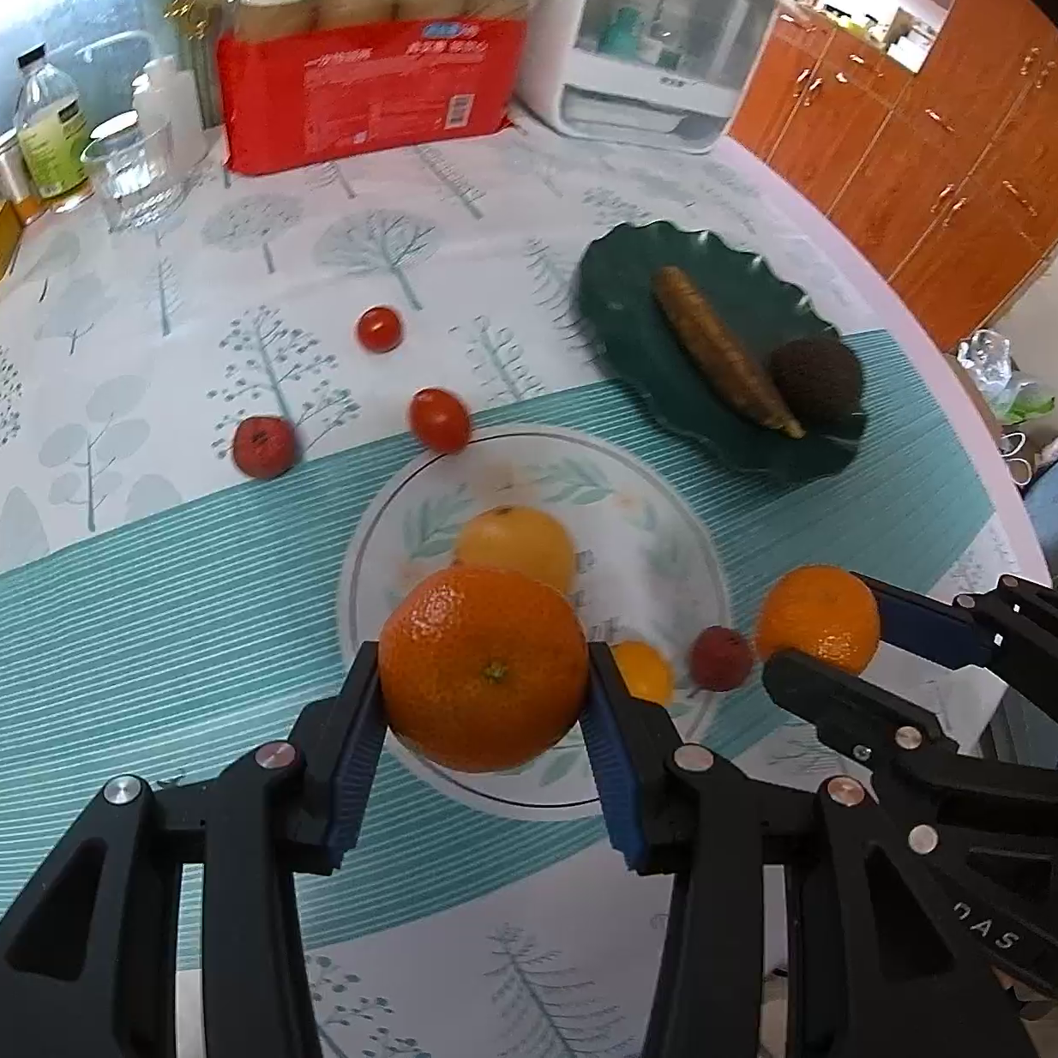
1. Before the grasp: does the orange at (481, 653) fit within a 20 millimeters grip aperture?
nope
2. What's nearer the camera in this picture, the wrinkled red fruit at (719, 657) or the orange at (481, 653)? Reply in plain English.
The orange, I think.
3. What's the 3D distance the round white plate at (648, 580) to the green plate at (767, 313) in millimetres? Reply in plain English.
267 millimeters
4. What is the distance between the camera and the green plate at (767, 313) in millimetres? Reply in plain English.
Estimated at 358 millimeters.
